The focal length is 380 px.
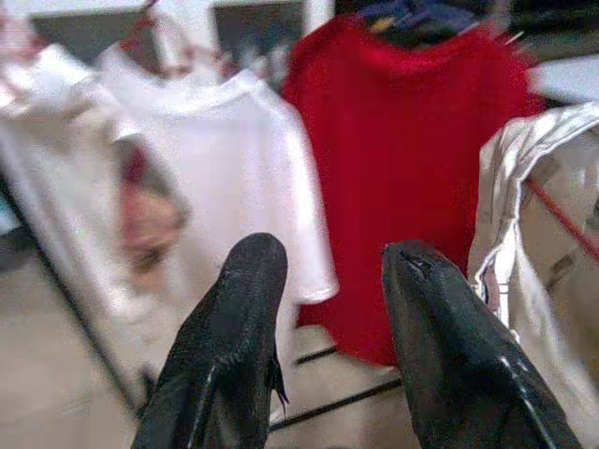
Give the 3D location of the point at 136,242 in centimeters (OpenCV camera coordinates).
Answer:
(-17.9, 2.1, 40.8)

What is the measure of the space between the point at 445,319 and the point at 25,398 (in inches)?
44.29

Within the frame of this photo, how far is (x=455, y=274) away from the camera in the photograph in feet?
0.245

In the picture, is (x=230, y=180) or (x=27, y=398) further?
(x=27, y=398)

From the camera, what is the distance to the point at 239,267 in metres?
0.079

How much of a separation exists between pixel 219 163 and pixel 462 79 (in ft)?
1.072

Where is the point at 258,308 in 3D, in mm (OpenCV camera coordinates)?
(-8, 15, 69)

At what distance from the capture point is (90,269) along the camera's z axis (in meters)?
0.474

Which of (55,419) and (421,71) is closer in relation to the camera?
(421,71)

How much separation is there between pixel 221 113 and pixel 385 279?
0.366 meters

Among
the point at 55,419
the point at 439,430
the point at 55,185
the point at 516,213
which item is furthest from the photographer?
the point at 55,419

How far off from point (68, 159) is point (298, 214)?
0.245 meters

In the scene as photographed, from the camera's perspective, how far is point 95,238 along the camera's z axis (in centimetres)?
44.3

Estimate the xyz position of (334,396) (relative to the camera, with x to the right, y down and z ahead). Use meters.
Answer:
(0.073, 0.395, 0.866)

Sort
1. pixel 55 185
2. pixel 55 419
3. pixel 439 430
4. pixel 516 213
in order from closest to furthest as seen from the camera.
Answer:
pixel 439 430 < pixel 516 213 < pixel 55 185 < pixel 55 419

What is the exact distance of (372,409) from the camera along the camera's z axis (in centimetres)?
84.4

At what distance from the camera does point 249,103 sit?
0.400 m

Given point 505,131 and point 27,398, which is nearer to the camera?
point 505,131

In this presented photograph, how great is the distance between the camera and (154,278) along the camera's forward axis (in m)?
0.467

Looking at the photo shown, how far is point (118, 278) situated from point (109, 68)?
246mm

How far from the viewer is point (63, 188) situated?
41.4 cm

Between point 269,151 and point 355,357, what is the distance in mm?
674

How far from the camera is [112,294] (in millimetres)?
484
